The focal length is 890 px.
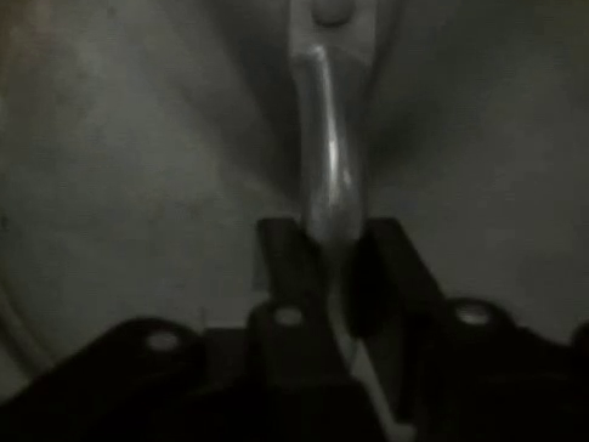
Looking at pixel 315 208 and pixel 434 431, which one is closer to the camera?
pixel 434 431

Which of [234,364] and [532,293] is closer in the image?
[234,364]

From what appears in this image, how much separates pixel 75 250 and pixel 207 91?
4.6 centimetres

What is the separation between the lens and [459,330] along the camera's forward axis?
0.424 feet

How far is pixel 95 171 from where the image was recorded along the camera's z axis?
19.2 centimetres

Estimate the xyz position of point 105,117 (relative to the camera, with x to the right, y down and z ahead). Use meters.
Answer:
(-0.041, -0.023, 0.190)

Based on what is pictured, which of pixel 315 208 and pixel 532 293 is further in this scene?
pixel 532 293

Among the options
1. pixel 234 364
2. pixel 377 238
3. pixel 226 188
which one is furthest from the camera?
pixel 226 188

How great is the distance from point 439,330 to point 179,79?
0.086m

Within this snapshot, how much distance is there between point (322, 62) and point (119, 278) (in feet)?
0.216

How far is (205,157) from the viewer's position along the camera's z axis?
0.190 m

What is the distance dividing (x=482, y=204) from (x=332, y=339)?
0.084 m

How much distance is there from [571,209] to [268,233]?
7.7 cm

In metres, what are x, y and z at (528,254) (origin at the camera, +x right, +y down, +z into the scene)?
(0.050, 0.007, 0.203)

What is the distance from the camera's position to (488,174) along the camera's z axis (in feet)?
0.651

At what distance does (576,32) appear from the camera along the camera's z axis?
199 mm

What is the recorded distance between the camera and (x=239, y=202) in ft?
0.628

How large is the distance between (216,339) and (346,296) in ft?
0.135

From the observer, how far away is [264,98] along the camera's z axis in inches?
7.33

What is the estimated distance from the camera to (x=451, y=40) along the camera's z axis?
0.191 meters

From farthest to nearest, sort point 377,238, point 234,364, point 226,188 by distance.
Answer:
point 226,188
point 377,238
point 234,364

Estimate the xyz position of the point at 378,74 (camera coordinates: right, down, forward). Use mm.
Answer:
(17, -30, 187)

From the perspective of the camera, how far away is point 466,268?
19.9 centimetres
